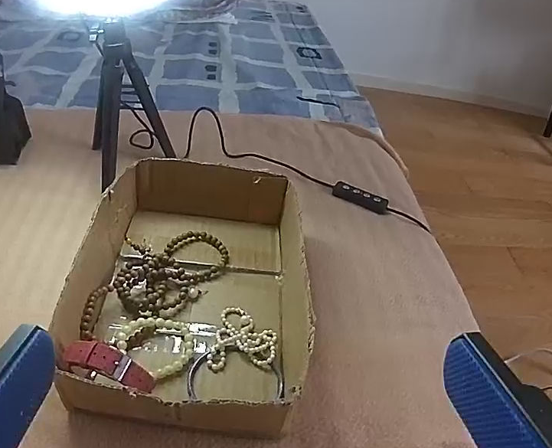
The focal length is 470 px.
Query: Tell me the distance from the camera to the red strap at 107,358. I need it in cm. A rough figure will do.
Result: 28 centimetres
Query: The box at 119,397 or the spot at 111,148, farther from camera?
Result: the spot at 111,148
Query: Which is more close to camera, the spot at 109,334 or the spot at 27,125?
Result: the spot at 109,334
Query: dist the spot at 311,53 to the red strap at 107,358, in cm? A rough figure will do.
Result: 98 centimetres
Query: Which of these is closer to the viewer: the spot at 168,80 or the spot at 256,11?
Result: the spot at 168,80
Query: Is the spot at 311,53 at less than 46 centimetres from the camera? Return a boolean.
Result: false
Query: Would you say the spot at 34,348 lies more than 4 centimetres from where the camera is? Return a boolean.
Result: true
